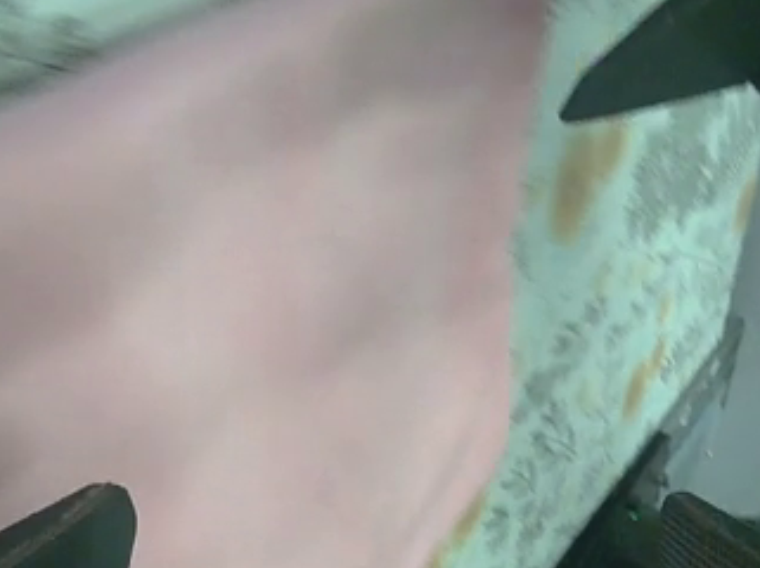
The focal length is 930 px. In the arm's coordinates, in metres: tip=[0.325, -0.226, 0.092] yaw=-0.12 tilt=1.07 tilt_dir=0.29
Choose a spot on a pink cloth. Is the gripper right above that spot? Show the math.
Pink cloth: pixel (202, 275)
Going straight down, the gripper lands at: (114, 409)
Gap right in the image ≈ 0.026 m
Gap up in the image ≈ 0.019 m
Image right, in the arm's axes = (cos(yaw), sin(yaw)) = (cos(-0.12), sin(-0.12)) = (0.993, -0.120)
Image up, in the arm's axes = (-sin(yaw), cos(yaw)) = (0.120, 0.993)
Move = gap right × image right + gap up × image up = 0.026 × (0.993, -0.120) + 0.019 × (0.120, 0.993) = (0.028, 0.016) m
Goal = tip + move = (0.325, -0.226) + (0.028, 0.016) = (0.353, -0.210) m
Distance to move = √(0.028² + 0.016²) = 0.032 m
Lined up (within 0.02 m)? 0.032 ≥ 0.02, so no
